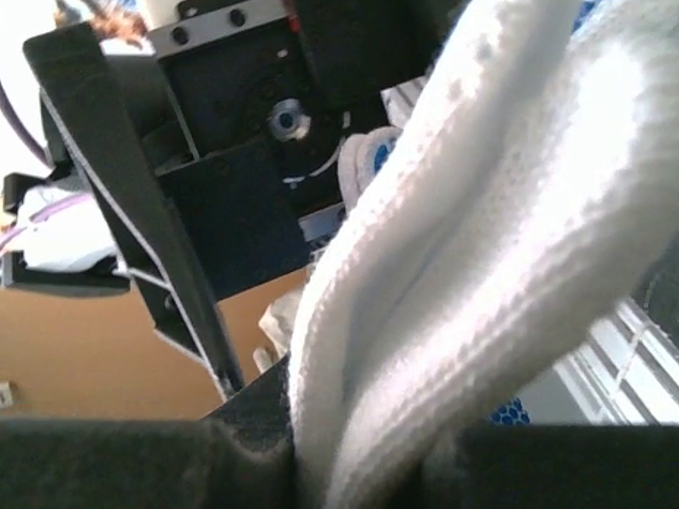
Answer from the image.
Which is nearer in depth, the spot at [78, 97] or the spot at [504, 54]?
Pretty sure it's the spot at [504, 54].
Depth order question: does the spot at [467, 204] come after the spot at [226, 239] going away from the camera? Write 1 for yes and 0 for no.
0
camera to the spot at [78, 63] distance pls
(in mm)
That's 170 mm.
